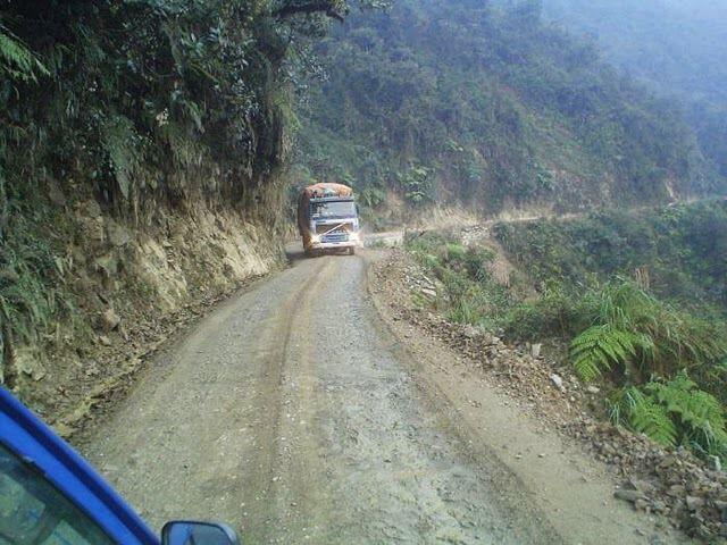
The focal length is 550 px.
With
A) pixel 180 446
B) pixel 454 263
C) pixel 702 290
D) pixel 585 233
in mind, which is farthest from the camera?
pixel 585 233

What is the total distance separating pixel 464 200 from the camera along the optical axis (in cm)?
4609

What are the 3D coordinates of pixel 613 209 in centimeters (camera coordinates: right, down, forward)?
(2049, -516, 4541)

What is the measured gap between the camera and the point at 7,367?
5.56 meters

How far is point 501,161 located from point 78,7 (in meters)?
44.0

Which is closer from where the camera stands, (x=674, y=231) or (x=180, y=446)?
(x=180, y=446)

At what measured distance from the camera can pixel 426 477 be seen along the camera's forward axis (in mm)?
4574

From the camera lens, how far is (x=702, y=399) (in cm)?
632

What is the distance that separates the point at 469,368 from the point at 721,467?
2.90 metres

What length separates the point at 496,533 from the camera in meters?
3.90

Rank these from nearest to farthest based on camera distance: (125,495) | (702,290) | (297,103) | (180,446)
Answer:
(125,495) → (180,446) → (297,103) → (702,290)

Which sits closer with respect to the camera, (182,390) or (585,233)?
(182,390)

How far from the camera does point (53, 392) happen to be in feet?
19.8

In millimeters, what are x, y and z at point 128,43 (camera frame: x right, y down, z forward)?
(-3781, -3689, 8945)

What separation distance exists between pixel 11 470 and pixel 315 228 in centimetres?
2121

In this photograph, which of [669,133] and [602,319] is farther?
[669,133]

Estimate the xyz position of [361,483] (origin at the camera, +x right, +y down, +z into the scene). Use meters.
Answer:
(-0.01, 1.70, 4.48)

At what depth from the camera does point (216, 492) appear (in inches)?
172

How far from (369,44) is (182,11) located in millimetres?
41387

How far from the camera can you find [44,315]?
6.27 metres

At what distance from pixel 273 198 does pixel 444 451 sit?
15.0 m

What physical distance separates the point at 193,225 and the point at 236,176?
347cm

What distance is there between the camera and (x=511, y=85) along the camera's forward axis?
56875mm
